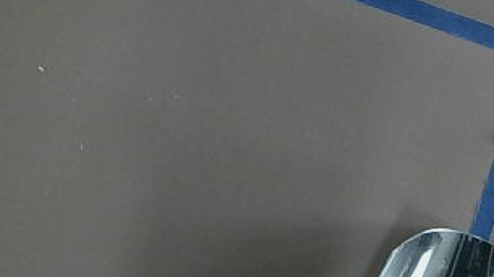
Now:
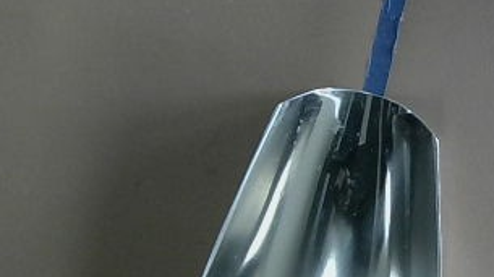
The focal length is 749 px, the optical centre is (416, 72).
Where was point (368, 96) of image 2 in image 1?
[476, 240]
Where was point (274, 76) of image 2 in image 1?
[385, 209]
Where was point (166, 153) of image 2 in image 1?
[272, 271]
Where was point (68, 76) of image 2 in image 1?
[188, 186]
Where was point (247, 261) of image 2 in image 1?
out of view
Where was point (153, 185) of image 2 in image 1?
out of view
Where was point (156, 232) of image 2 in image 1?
out of view
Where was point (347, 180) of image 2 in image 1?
out of view
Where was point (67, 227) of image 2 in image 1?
out of view
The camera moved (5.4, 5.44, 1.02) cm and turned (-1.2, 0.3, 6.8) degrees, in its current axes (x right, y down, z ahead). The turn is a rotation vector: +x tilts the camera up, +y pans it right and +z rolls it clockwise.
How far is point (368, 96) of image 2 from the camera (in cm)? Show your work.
Same point in image 1: (476, 240)
Lens distortion: small
With the camera's turn undone = (476, 240) rotated by (1.2, -0.3, -6.8) degrees = (490, 216)
Parallax in x = 490 - 368 = 122 px
Pixels from centre = 490 - 416 = 74 px
Depth = (focal length * move right - pixels from centre * move ahead) / parallax = (749 * 5.4 - 74 * 1.02) / 122 = (4044.6 - 75.48) / 122 = 3969.12 / 122 = 32.5 cm
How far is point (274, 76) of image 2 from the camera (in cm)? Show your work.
Same point in image 1: (385, 209)
Lens distortion: small
With the camera's turn undone = (385, 209) rotated by (1.2, -0.3, -6.8) degrees = (397, 196)
Parallax in x = 397 - 274 = 123 px
Pixels from centre = 397 - 416 = -19 px
Depth = (focal length * move right - pixels from centre * move ahead) / parallax = (749 * 5.4 - (-19) * 1.02) / 123 = (4044.6 - (-19.38)) / 123 = 4063.98 / 123 = 33.0 cm
